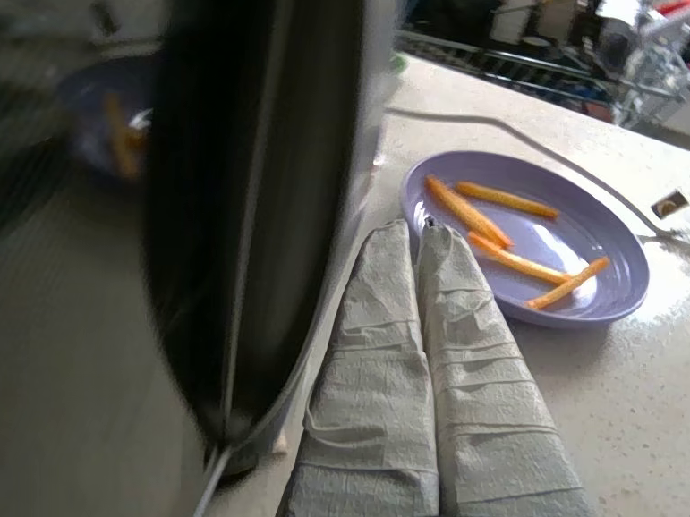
What depth would a depth sensor at the camera report for the lavender plate seen at [559, 237]? 19.3 in
i need the depth for point [654, 493] 12.5 in
Length of the straight line joining the lavender plate seen at [559, 237] and point [419, 201]? 5.0 in
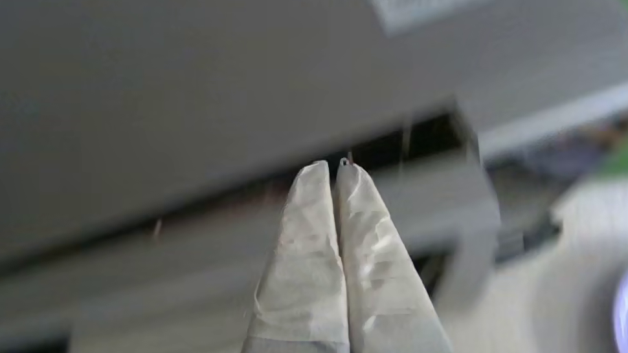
What depth would a depth sensor at the camera report for the microwave seen at [133, 95]? 9.4 in
i need the depth for point [13, 158] 9.3 in
Length of the straight line joining point [538, 121] and the microwave seen at [133, 95]? 8.3 in
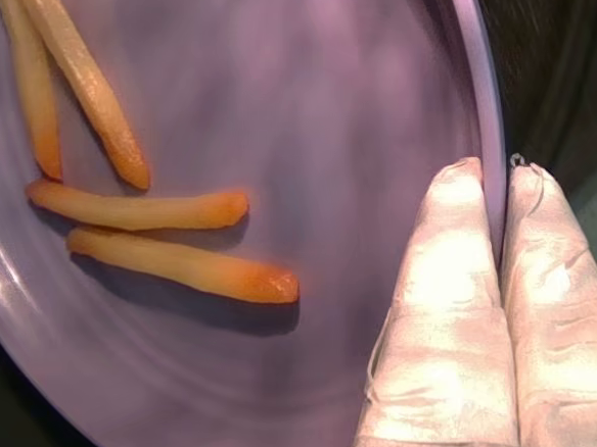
What depth would a depth sensor at the camera report for the plate seen at [229, 106]? 6.7 in
i need the depth for point [396, 89] 5.5 in
Length of the straight line joining the plate seen at [229, 106] and point [163, 347]? 2.9 in
